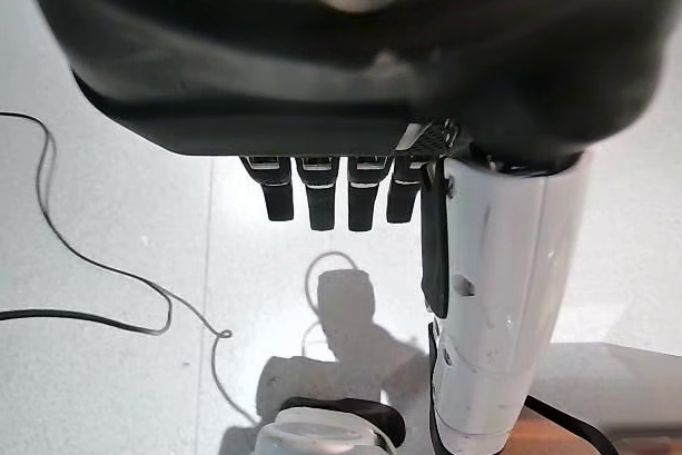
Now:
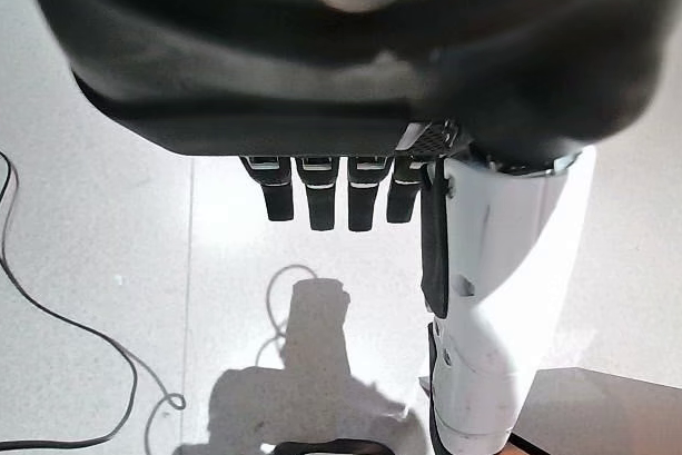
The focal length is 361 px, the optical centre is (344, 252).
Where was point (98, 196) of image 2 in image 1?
[126, 161]
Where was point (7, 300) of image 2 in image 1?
[46, 257]
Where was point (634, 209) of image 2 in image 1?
[677, 178]
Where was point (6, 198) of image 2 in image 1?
[46, 162]
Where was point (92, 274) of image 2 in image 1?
[121, 234]
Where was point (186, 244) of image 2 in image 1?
[206, 208]
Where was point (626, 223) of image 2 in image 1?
[667, 192]
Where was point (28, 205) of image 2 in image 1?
[64, 169]
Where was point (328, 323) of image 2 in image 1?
[341, 287]
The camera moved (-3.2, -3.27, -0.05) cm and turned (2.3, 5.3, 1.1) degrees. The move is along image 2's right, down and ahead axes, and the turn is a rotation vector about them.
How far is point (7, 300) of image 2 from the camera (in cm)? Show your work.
Match in image 1: (46, 257)
Lens distortion: small
Corrected for the turn = (46, 257) rotated by (-2.3, -5.3, -1.1) degrees = (-15, 279)
Disparity in x = -15 − 7 = -22 px
Pixels from centre = -15 − 344 = -359 px
Depth = (focal length × move right − pixels from centre × move ahead) ÷ disparity = (361 × (-3.2) − (-359) × (-0.05)) ÷ (-22) = (-1155.2 − 17.95) ÷ (-22) = -1173.15 ÷ (-22) = 53.3 cm
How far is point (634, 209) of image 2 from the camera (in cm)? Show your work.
Match in image 1: (677, 178)
Lens distortion: small
Corrected for the turn = (677, 178) rotated by (-2.3, -5.3, -1.1) degrees = (617, 192)
Disparity in x = 617 − 634 = -17 px
Pixels from centre = 617 − 344 = 273 px
Depth = (focal length × move right − pixels from centre × move ahead) ÷ disparity = (361 × (-3.2) − 273 × (-0.05)) ÷ (-17) = (-1155.2 − (-13.65)) ÷ (-17) = -1141.55 ÷ (-17) = 67.1 cm
